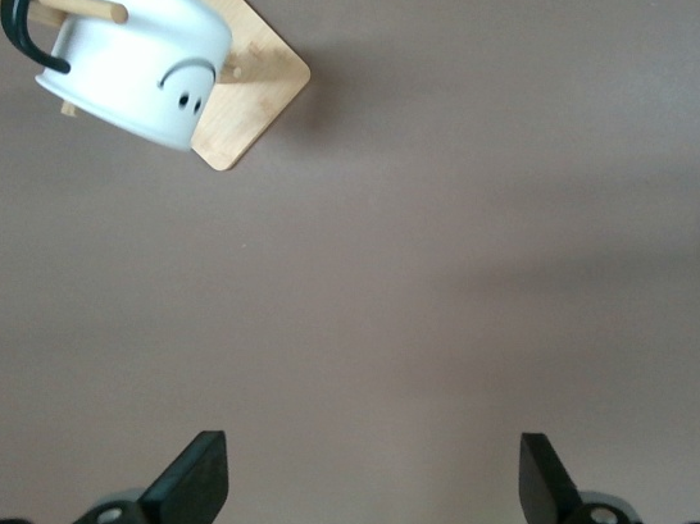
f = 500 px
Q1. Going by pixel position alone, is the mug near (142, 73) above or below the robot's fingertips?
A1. above

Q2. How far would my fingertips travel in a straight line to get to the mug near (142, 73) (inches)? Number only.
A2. 10.3

